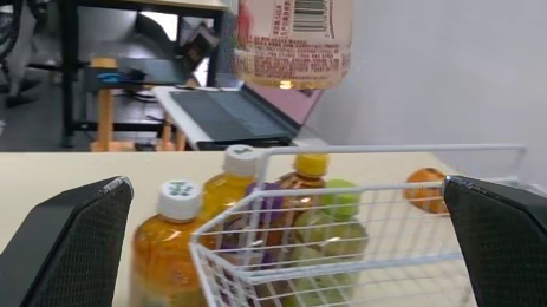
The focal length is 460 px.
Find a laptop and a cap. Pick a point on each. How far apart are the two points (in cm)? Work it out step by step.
Laptop: at (254, 116), depth ≈ 131.7 cm
Cap: at (180, 198), depth ≈ 31.7 cm
Offset across the image ≈ 13.7 cm
Depth offset = 131.7 − 31.7 = 100.0 cm
Straight-line distance = √(offset across the image² + depth offset²) = √(13.7² + 100.0²) = 100.9 cm
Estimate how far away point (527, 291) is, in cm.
7.4
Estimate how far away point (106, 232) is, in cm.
8.6
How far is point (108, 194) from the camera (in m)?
0.088
